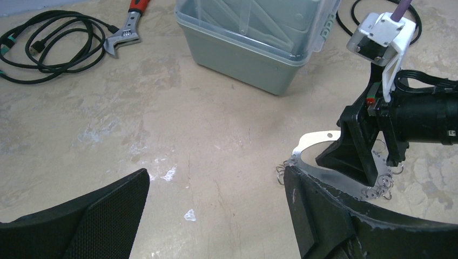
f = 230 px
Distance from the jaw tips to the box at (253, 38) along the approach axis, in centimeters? Approximately 22.7 cm
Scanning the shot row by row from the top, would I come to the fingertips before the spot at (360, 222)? Yes
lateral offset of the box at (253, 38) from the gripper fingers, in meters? 0.037 m right
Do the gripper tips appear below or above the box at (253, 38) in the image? Below
